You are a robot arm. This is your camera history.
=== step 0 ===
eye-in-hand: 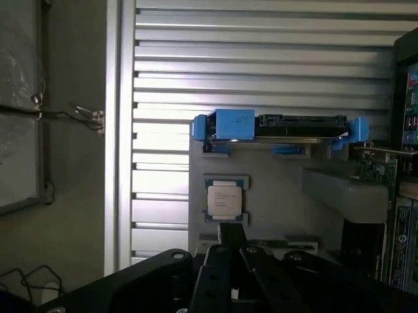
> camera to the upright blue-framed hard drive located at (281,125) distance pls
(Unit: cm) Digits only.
17.7
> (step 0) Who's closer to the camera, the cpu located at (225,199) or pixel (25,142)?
cpu located at (225,199)
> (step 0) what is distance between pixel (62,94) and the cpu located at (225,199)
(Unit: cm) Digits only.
111.0
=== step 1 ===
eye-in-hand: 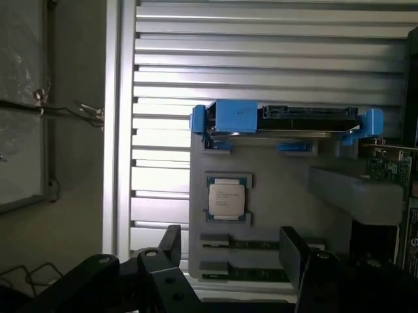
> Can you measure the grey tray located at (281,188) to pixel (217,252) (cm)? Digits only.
10.9
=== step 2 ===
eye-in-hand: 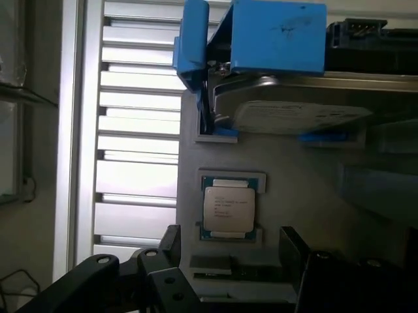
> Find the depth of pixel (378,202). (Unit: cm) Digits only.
17.2
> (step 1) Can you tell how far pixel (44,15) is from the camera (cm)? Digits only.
106.2
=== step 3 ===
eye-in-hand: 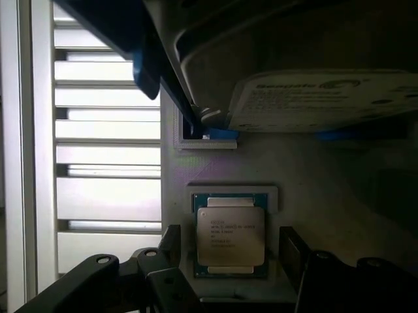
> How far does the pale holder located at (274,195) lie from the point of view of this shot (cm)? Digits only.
15.9
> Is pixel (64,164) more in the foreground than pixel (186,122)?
nope
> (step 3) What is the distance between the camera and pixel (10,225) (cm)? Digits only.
18.0
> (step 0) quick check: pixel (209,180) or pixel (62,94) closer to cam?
pixel (209,180)
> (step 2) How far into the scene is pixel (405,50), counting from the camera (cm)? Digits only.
7.4
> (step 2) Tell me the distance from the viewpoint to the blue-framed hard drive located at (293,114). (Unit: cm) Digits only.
12.8
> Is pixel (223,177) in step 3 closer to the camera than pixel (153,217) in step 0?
yep
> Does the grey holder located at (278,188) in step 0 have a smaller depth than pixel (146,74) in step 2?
nope
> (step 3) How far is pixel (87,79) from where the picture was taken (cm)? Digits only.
17.6
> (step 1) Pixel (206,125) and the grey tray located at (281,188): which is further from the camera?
grey tray located at (281,188)
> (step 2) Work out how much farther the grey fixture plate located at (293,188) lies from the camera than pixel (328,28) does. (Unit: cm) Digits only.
14.6
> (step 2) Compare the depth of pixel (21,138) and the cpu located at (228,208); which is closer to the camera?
cpu located at (228,208)
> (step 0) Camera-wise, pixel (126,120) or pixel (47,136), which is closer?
pixel (126,120)
